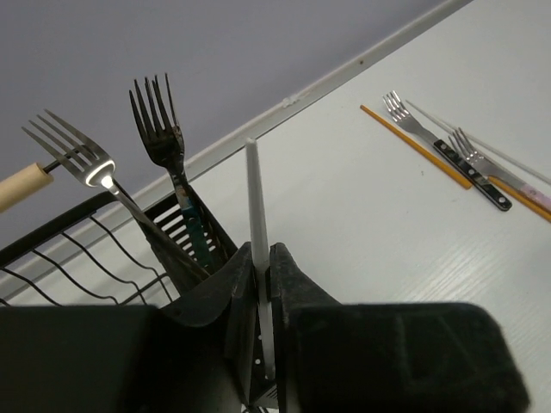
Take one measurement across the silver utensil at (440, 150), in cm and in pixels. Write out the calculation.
Physical size ≈ 22.1 cm
Endpoints: (383, 96), (503, 210)
Size in pixels = √((503 − 383)² + (210 − 96)²) = 166 px
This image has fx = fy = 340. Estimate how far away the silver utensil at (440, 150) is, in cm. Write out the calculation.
Depth = focal length × physical size ÷ size in pixels = 340 × 22.1 ÷ 166 = 45.3 cm
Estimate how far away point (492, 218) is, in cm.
37.2
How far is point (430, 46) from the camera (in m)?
0.526
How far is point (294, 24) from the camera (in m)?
0.445
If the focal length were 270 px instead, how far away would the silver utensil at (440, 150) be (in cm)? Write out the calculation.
Depth = focal length × physical size ÷ size in pixels = 270 × 22.1 ÷ 166 = 35.9 cm
